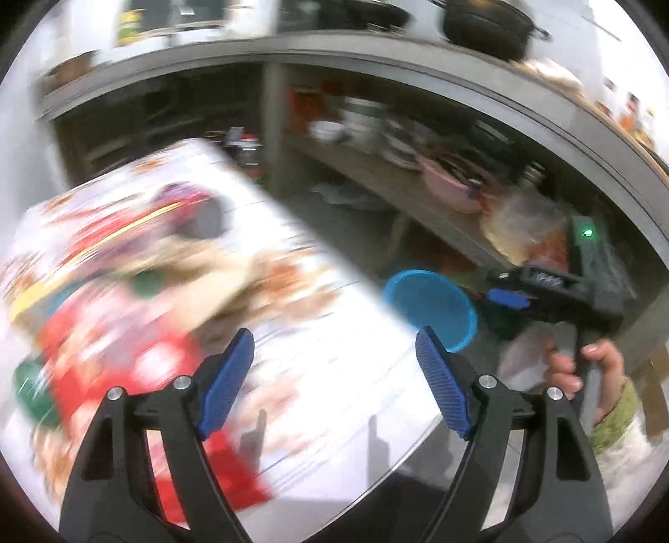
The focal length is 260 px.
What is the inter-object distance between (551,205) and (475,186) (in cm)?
24.9

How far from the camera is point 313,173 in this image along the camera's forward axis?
1234mm

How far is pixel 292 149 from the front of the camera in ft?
3.475

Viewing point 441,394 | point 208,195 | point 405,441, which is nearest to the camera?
point 441,394

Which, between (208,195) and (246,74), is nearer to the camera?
(208,195)

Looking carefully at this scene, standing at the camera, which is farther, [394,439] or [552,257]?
[552,257]

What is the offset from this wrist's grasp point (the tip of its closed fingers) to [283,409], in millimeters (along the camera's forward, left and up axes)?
(50, 41, -81)

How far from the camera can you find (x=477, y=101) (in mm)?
375

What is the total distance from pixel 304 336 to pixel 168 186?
0.840 feet

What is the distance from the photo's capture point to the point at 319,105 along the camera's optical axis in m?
0.935

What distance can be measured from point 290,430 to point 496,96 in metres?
0.568

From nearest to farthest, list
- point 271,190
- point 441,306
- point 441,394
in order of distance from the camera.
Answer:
point 441,394 → point 441,306 → point 271,190

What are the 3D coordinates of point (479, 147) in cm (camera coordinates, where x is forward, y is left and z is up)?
(70.2, -48.6, 40.3)

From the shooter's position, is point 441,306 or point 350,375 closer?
point 350,375

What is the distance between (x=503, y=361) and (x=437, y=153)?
687mm

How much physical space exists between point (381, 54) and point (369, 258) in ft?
2.421

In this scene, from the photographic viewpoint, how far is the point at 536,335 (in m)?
0.622

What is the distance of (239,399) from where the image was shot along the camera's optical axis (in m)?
0.180

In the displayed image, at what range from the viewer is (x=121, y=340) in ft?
0.613

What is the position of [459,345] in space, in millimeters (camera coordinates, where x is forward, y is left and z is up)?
(544, -297, -190)

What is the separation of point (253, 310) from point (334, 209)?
101.3 centimetres

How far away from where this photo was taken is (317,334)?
23.2 cm

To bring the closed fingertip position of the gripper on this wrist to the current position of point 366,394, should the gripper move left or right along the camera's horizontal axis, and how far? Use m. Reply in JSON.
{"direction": "right", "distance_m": 0.026}

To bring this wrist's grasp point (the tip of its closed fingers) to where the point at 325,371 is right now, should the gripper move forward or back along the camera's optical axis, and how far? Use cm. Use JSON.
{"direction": "forward", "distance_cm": 7.7}

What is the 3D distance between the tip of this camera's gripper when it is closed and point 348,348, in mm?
104

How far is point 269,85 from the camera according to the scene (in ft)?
2.737

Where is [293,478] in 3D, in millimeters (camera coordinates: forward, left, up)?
(141, 31, -159)
